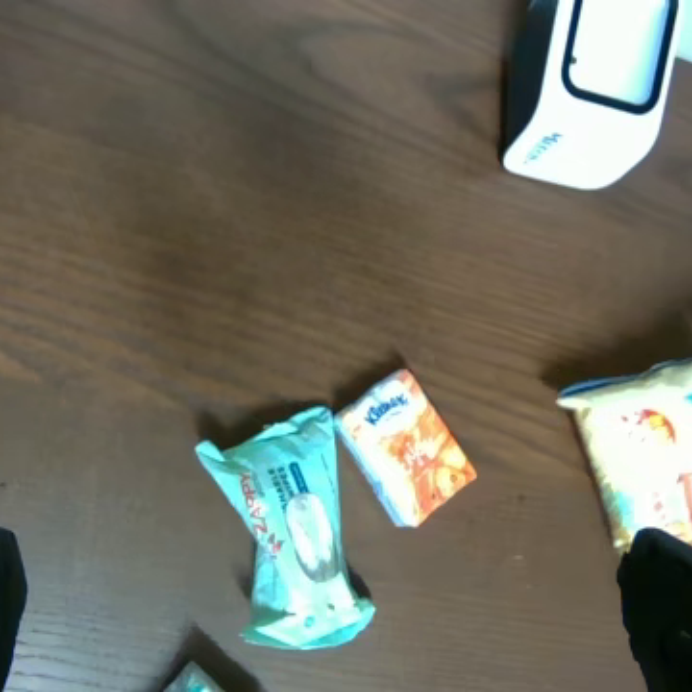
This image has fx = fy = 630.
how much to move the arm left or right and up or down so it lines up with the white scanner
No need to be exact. Right 17 centimetres / up 6 centimetres
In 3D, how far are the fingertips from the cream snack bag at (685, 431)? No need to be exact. 35 centimetres
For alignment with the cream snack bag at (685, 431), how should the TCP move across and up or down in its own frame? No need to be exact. Right 22 centimetres / down 14 centimetres
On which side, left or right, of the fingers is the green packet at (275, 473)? Left
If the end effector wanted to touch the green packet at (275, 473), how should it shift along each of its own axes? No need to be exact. Left 2 centimetres / down 12 centimetres / forward 18 centimetres
